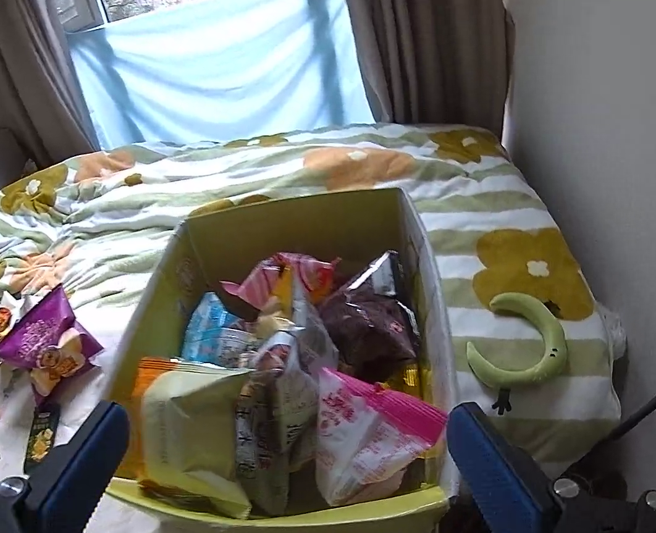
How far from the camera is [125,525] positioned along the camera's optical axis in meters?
0.25

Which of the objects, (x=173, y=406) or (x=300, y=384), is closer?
(x=173, y=406)

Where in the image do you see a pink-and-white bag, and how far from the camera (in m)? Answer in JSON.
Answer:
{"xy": [365, 433], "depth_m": 0.214}

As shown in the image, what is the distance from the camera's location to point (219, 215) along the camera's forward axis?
0.40 meters

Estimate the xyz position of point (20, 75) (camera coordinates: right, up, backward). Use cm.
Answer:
(-125.0, 86.1, -103.2)

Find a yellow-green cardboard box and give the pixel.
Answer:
[285, 511]

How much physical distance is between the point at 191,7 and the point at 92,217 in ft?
3.06

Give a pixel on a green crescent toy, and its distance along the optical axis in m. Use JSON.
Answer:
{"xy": [554, 340], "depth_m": 0.530}

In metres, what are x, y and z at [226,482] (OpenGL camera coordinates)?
(-0.063, -0.138, -0.206)

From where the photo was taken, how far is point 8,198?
1020mm

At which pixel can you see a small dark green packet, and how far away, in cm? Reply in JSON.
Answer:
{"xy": [44, 433], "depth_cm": 32.0}

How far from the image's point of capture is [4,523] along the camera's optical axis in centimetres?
3.9

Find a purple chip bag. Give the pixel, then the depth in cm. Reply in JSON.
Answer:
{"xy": [47, 341], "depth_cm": 35.7}

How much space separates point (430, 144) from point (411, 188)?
10.58 inches

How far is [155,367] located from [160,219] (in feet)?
2.73

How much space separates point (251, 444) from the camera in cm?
26.0

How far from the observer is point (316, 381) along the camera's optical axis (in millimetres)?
253

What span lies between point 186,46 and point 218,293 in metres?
1.36

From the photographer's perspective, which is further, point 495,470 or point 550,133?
point 550,133

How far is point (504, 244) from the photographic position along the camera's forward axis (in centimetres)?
73.3

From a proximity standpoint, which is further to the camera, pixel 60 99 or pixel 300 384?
pixel 60 99

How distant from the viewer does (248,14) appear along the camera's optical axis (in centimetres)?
122.4
